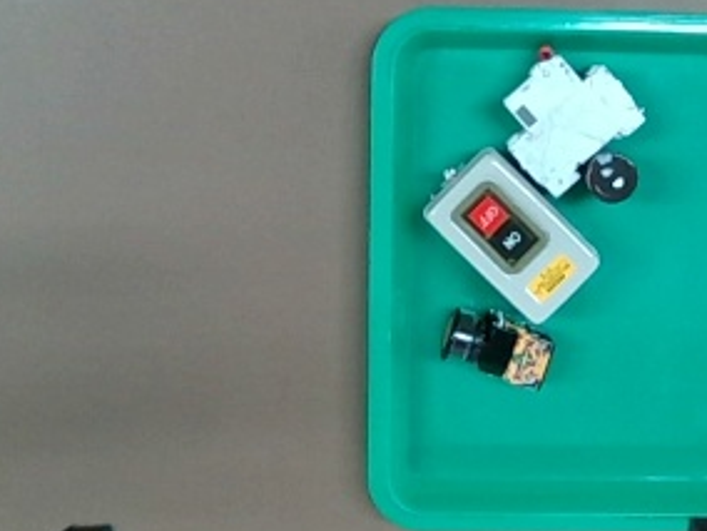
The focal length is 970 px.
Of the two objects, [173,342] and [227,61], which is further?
[173,342]

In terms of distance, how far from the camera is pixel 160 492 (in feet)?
2.200

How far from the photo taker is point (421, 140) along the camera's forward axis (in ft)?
1.986

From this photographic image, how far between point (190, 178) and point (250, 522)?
232 mm

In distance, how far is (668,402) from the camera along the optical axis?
62.8cm

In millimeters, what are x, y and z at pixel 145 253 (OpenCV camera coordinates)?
(-131, -9, 639)

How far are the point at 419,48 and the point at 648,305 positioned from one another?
0.222m

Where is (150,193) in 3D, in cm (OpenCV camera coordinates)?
(-12.7, -4.7, 63.1)

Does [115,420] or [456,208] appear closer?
[456,208]

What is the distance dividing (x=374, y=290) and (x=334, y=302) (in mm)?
44

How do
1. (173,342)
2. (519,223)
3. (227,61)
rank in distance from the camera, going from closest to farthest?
1. (519,223)
2. (227,61)
3. (173,342)

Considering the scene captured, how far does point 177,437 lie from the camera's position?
0.662 m

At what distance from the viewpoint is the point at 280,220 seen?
2.059 ft

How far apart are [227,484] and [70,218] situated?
7.94 inches

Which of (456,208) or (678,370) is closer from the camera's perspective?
(456,208)

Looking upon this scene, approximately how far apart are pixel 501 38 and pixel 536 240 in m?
0.126

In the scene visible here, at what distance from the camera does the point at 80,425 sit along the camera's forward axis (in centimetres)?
66.6

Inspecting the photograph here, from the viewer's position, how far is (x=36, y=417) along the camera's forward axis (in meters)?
0.667

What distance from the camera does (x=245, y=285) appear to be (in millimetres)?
638

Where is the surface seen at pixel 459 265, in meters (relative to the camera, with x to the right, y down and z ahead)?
(0.068, 0.000, 0.614)

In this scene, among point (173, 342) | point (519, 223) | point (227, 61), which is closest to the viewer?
point (519, 223)

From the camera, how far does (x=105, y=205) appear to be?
63.5 cm

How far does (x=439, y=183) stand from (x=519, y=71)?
87mm
